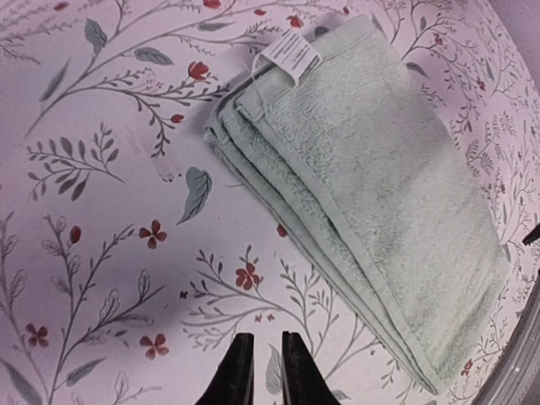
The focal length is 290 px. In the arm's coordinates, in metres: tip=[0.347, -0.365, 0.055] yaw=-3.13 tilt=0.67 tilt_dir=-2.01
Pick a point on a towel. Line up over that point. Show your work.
Towel: pixel (343, 152)
Spot straight below the gripper: (240, 316)
Gap right in the image ≈ 0.050 m
Gap up in the image ≈ 0.082 m
Image right, in the arm's axes = (cos(yaw), sin(yaw)) = (cos(-3.13), sin(-3.13)) = (-1.000, -0.012)
Image up, in the arm's axes = (-sin(yaw), cos(yaw)) = (0.012, -1.000)
Move = gap right * image right + gap up * image up = 0.050 * (-1.000, -0.012) + 0.082 * (0.012, -1.000) = (-0.049, -0.083) m
Target = tip + move = (0.347, -0.365) + (-0.049, -0.083) = (0.298, -0.448) m
Length of the move = sqrt((-0.049)^2 + (-0.083)^2) = 0.096 m
Lined up already (within 0.02 m)? 0.096 >= 0.02, so no
